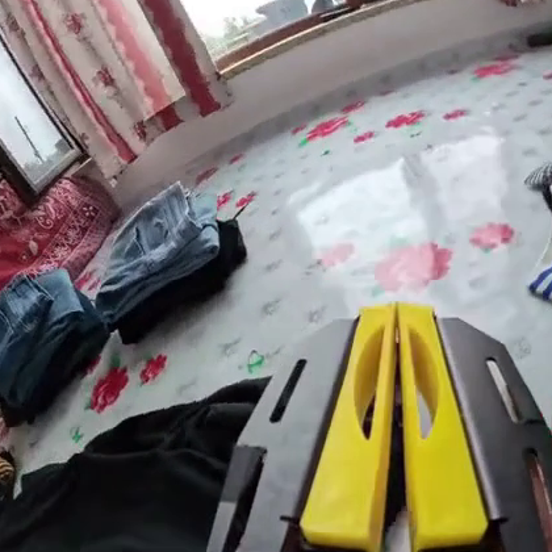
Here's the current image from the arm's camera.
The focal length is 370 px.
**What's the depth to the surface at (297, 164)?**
134.0 cm

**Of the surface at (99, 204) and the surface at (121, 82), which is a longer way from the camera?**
the surface at (99, 204)

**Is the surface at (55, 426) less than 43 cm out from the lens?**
no

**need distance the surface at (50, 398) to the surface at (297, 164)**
113.4 cm

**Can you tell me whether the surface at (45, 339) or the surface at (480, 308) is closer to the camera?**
the surface at (480, 308)

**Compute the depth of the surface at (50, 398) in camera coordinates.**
102.5 cm

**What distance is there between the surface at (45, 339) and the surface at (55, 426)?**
23.9 cm

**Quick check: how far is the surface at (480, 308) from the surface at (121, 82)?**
198.7 cm

